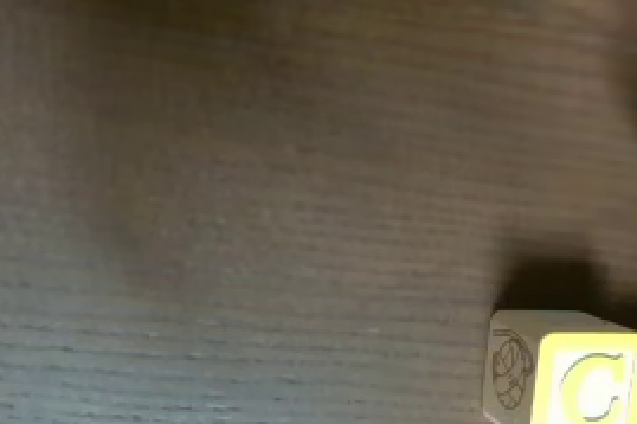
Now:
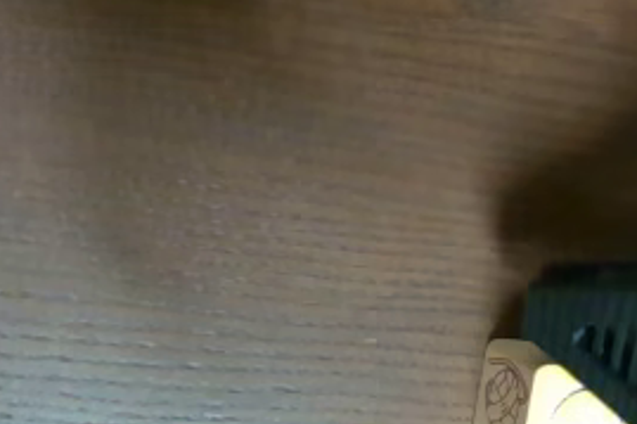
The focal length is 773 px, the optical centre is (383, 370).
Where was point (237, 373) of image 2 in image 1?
[240, 363]
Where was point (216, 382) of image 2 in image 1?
[218, 372]
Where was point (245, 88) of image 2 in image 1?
[246, 76]
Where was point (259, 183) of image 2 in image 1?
[261, 172]
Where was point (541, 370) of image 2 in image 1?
moved
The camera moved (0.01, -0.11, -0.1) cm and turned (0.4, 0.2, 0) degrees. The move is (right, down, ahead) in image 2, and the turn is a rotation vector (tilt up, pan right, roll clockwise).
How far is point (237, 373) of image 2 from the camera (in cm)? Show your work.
Match in image 1: (240, 363)
Lens distortion: small
Without the rotation = (240, 363) rotated by (-0.4, -0.2, 0) degrees = (237, 368)
Parallax in y = 368 − 373 = -5 px, too small to triangulate
Depth ≈ 19.6 cm
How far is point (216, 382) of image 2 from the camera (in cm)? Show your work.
Match in image 1: (218, 372)
Lens distortion: small
Without the rotation = (218, 372) rotated by (-0.4, -0.2, 0) degrees = (215, 377)
Parallax in y = 377 − 382 = -5 px, too small to triangulate
Depth ≈ 19.5 cm
